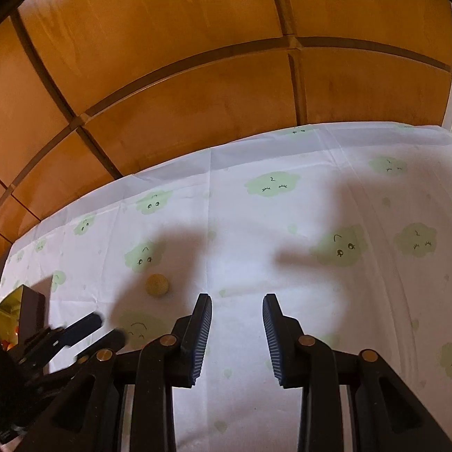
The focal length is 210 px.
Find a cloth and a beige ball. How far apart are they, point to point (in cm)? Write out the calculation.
Cloth: pixel (379, 237), depth ≈ 19.7 cm
Beige ball: pixel (157, 286), depth ≈ 21.7 cm
Offset in the image plane ≈ 24.8 cm
Depth offset = 21.7 − 19.7 = 2.0 cm
Total distance = √(offset in the image plane² + depth offset²) = √(24.8² + 2.0²) = 24.9 cm
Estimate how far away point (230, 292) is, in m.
0.212
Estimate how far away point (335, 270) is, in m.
0.195
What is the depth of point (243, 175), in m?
0.290
